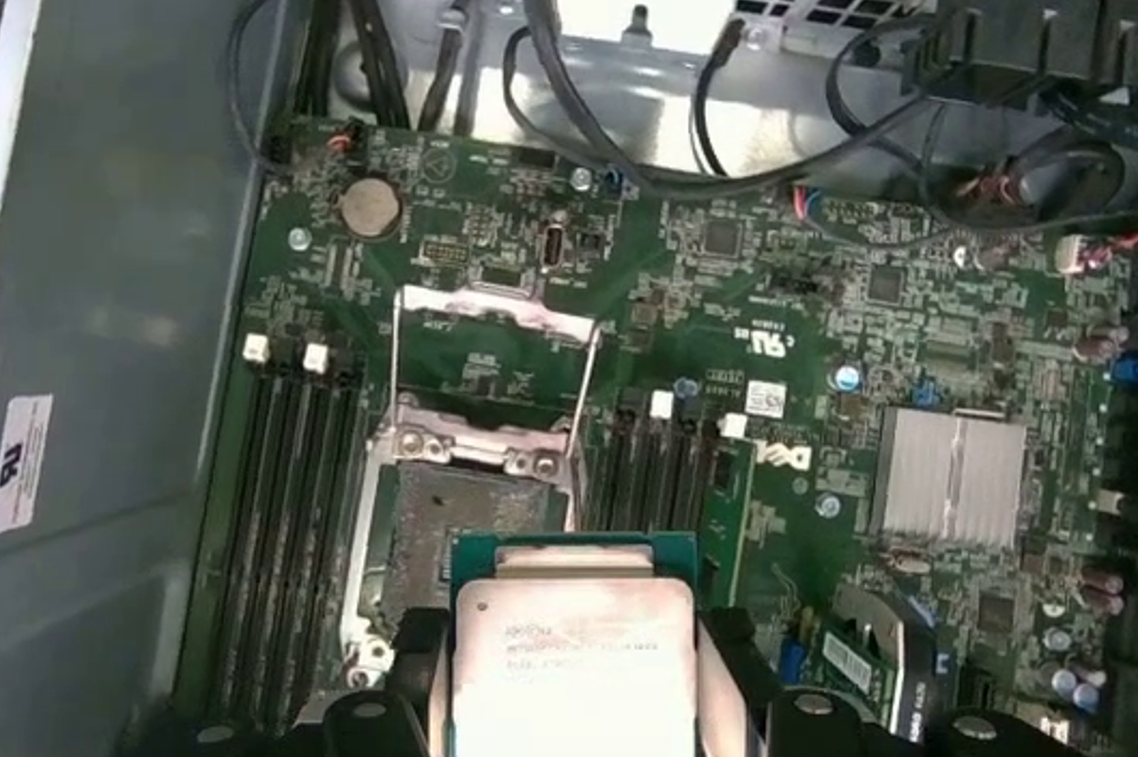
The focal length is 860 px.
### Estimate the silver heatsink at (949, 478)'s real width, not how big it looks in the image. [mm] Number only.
47

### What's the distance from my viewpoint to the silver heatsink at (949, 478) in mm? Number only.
280

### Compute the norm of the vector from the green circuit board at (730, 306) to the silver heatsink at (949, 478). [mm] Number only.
91

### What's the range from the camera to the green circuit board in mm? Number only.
296

